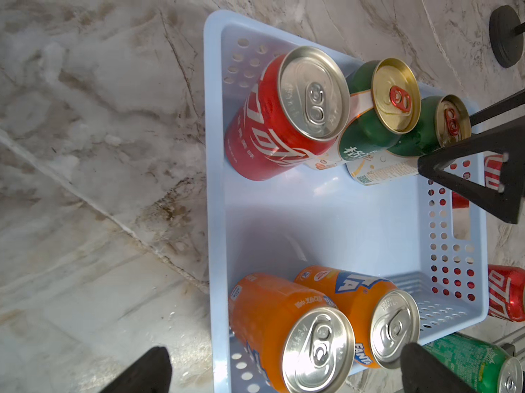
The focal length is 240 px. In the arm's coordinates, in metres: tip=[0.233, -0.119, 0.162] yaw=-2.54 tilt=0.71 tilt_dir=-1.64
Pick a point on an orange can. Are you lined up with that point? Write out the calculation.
Orange can: at (292, 330)
Going straight down, the gripper lands at: (210, 288)
Gap right in the image ~ 0.026 m
Gap up in the image ~ -0.007 m
Image right, in the arm's axes = (cos(yaw), sin(yaw)) = (cos(-2.54), sin(-2.54)) = (-0.824, -0.566)
Image up, in the arm's axes = (-sin(yaw), cos(yaw)) = (0.566, -0.824)
Move = gap right * image right + gap up * image up = 0.026 * (-0.824, -0.566) + (-0.007) * (0.566, -0.824) = (-0.025, -0.009) m
Goal = tip + move = (0.233, -0.119) + (-0.025, -0.009) = (0.208, -0.128) m
Length of the move = sqrt((-0.025)**2 + (-0.009)**2) = 0.027 m
Lined up (within 0.02 m)? 0.027 >= 0.02, so no
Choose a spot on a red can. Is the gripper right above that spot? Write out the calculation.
Red can: at (290, 120)
Going straight down, the gripper lands at: (210, 288)
Gap right in the image ~ 0.021 m
Gap up in the image ~ 0.108 m
Image right, in the arm's axes = (cos(yaw), sin(yaw)) = (cos(-2.54), sin(-2.54)) = (-0.824, -0.566)
Image up, in the arm's axes = (-sin(yaw), cos(yaw)) = (0.566, -0.824)
Move = gap right * image right + gap up * image up = 0.021 * (-0.824, -0.566) + 0.108 * (0.566, -0.824) = (0.044, -0.101) m
Goal = tip + move = (0.233, -0.119) + (0.044, -0.101) = (0.277, -0.220) m
Length of the move = sqrt(0.044**2 + (-0.101)**2) = 0.110 m
Lined up (within 0.02 m)? 0.110 >= 0.02, so no
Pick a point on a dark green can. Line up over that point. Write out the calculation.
Dark green can: at (481, 364)
Going straight down, the gripper lands at: (210, 288)
Gap right in the image ~ 0.275 m
Gap up in the image ~ -0.087 m
Image right, in the arm's axes = (cos(yaw), sin(yaw)) = (cos(-2.54), sin(-2.54)) = (-0.824, -0.566)
Image up, in the arm's axes = (-sin(yaw), cos(yaw)) = (0.566, -0.824)
Move = gap right * image right + gap up * image up = 0.275 * (-0.824, -0.566) + (-0.087) * (0.566, -0.824) = (-0.276, -0.084) m
Goal = tip + move = (0.233, -0.119) + (-0.276, -0.084) = (-0.043, -0.203) m
Length of the move = sqrt((-0.276)**2 + (-0.084)**2) = 0.288 m
Lined up already (within 0.02 m)? 0.288 >= 0.02, so no
